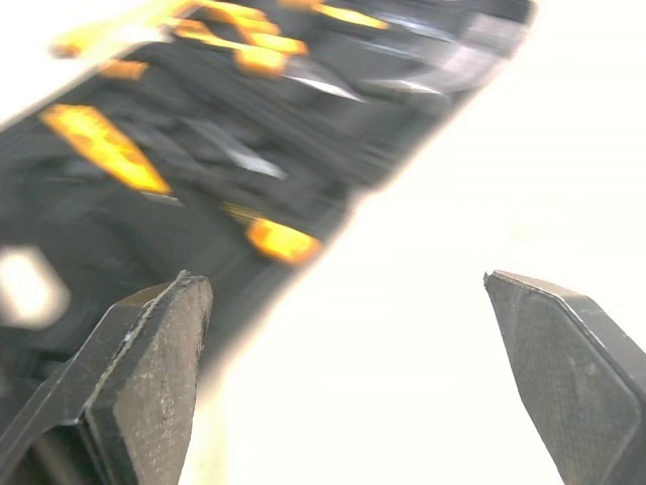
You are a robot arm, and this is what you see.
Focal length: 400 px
depth to pixel <508, 213>:
22 cm
depth at pixel <370, 20>:
29 cm
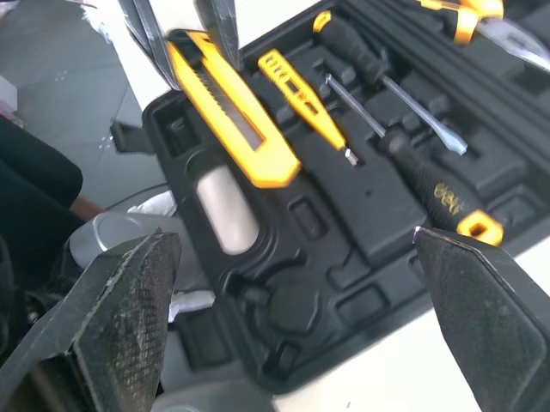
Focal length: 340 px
depth to pixel <355, 394>:
17 cm
depth at pixel <362, 301>:
18 cm
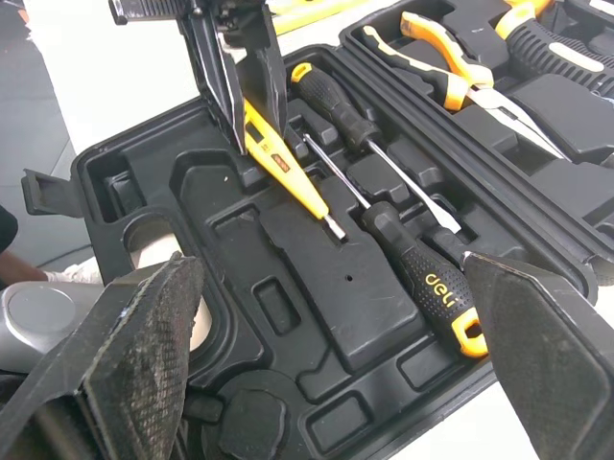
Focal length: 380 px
depth to pixel <567, 120>:
21 cm
depth at pixel <428, 326>:
17 cm
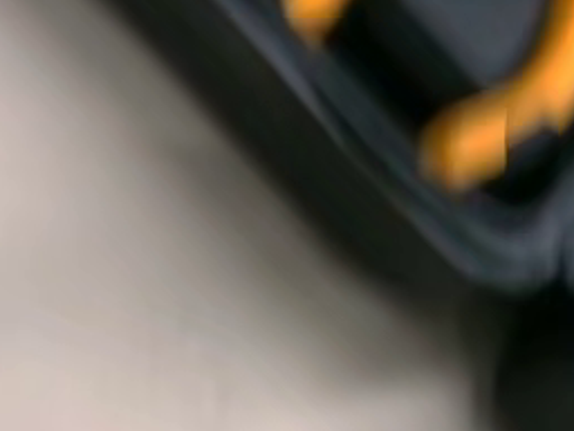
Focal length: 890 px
depth to pixel <160, 257>:
14 cm
depth at pixel <254, 405>:
13 cm
